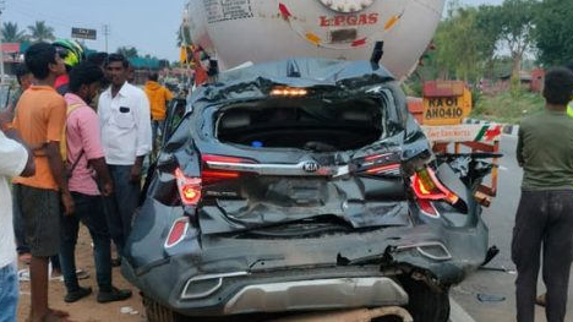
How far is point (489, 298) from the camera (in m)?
4.945
